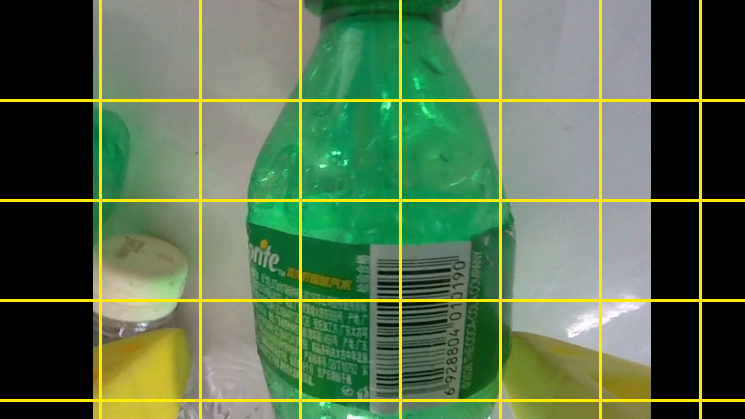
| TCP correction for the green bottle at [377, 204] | right: 1cm; up: 4cm |
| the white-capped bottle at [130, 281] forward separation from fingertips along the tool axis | 3cm |
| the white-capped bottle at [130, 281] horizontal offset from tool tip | left: 7cm |
